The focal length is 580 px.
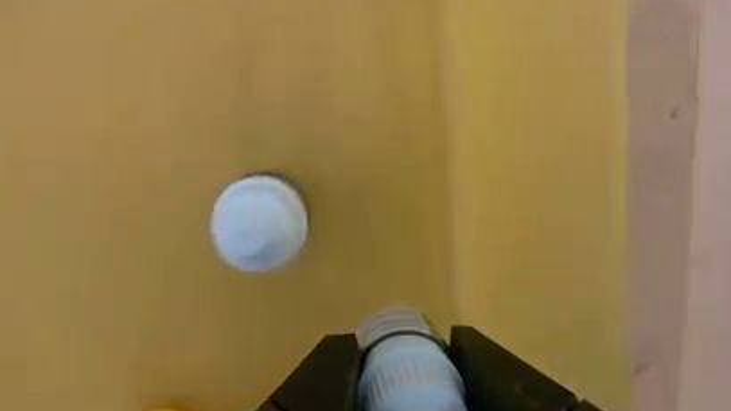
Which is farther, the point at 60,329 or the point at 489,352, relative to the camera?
the point at 60,329

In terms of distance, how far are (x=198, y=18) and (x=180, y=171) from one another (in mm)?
34

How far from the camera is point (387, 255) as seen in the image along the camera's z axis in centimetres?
13.9

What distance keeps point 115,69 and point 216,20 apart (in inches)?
0.99

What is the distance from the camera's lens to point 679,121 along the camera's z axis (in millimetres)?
142

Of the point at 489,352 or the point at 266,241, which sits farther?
the point at 266,241

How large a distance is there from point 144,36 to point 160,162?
28 millimetres

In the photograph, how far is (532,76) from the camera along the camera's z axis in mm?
138

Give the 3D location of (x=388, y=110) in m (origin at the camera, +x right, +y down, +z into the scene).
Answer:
(0.005, -0.022, 0.136)

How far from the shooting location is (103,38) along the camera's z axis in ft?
0.427

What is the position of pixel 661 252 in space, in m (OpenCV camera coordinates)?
(0.072, 0.012, 0.144)

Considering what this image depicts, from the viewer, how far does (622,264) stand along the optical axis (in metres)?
0.143

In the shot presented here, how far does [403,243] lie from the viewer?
0.139 m

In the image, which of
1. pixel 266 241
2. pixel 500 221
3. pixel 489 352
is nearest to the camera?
pixel 489 352

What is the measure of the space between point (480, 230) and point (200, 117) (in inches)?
2.77

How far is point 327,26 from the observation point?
13.4 centimetres

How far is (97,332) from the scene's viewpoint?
0.135 meters

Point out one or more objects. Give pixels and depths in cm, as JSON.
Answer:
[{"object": "small whitish dropper bottle", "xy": [408, 395], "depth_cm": 7.9}]
